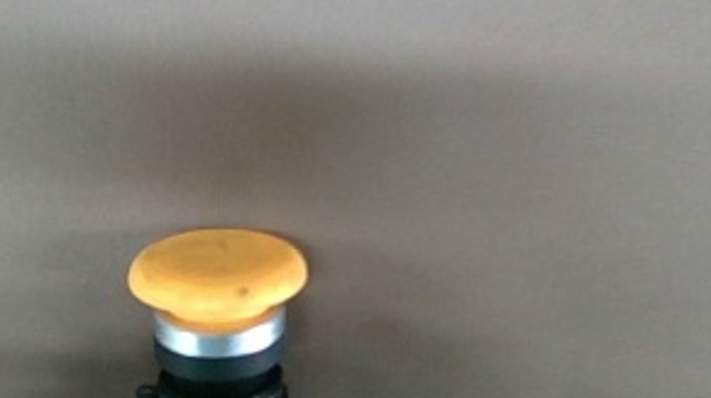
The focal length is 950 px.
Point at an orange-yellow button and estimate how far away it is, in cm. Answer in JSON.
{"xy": [216, 279], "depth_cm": 20.2}
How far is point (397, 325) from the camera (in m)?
0.233
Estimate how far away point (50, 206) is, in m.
0.222
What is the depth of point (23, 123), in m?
0.218
